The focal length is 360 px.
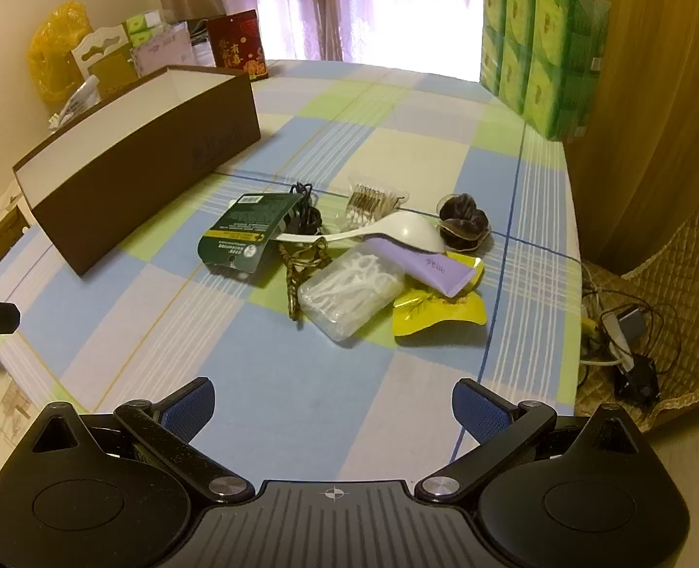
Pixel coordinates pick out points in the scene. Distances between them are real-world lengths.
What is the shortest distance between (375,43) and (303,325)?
5.203 ft

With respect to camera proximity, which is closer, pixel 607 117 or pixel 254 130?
pixel 254 130

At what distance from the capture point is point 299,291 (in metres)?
0.320

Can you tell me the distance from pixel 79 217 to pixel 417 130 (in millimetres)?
490

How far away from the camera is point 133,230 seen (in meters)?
0.416

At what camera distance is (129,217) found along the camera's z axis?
0.403 m

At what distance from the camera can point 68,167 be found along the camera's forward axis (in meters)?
0.465

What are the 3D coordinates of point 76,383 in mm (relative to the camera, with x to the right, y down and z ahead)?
(-278, 101, 283)

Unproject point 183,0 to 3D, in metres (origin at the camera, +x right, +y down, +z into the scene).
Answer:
(-0.906, -1.620, 1.415)

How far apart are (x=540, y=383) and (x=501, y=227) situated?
19.0cm

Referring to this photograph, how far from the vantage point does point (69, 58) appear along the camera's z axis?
987 mm

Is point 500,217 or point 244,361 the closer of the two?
point 244,361

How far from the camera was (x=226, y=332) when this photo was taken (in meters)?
0.321

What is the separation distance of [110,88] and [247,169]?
1.150 meters

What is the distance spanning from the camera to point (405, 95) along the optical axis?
60.5cm

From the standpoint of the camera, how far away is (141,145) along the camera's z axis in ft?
1.201

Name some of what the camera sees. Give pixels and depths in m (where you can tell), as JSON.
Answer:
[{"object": "white spoon", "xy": [398, 232], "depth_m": 0.338}, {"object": "black cable", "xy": [306, 210]}, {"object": "dark scrunchie", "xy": [464, 222], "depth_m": 0.351}, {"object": "purple tube", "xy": [434, 266], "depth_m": 0.314}, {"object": "yellow packet", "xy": [437, 310], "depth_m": 0.294}, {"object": "green card pack", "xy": [245, 230], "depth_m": 0.363}]

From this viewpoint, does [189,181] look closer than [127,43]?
Yes
